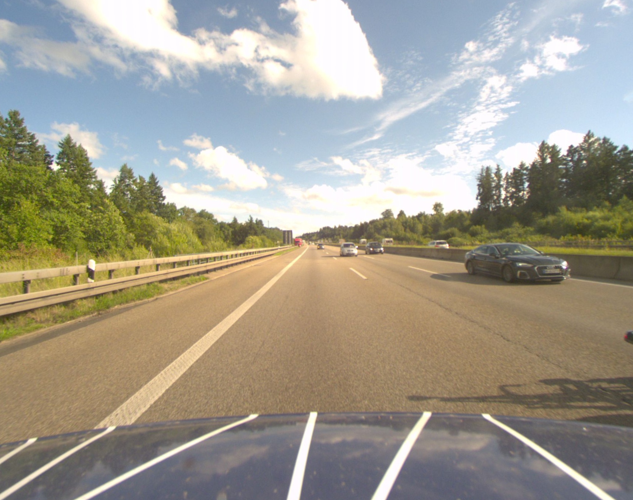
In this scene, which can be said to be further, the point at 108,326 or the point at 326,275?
the point at 326,275

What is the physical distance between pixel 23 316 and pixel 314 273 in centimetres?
1308

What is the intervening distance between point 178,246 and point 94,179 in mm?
46506

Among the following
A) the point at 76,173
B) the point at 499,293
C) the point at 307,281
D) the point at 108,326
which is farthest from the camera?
the point at 76,173

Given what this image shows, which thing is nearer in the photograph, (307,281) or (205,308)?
(205,308)

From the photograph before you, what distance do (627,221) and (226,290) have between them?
288 feet

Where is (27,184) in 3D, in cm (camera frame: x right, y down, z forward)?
(-3394, -772, 3925)

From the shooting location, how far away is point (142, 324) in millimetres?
7396

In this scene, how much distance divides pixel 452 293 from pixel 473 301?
1319 millimetres

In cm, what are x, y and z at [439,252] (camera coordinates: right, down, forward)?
(1044, 26, 2842)

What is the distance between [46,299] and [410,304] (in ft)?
26.7

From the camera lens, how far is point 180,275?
512 inches

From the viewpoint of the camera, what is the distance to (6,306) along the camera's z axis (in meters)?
5.90

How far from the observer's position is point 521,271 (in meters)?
12.4

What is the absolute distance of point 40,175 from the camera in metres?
40.5

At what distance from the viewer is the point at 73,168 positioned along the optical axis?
72.0 metres

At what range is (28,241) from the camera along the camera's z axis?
56.7 feet

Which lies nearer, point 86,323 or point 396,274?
point 86,323

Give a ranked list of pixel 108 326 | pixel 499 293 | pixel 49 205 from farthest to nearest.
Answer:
pixel 49 205 > pixel 499 293 > pixel 108 326

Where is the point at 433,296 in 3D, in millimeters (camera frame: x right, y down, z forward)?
(3509, 1376, 10119)

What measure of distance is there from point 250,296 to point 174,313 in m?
2.87

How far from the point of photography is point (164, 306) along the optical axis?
954cm

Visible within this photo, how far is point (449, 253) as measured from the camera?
26.4 metres
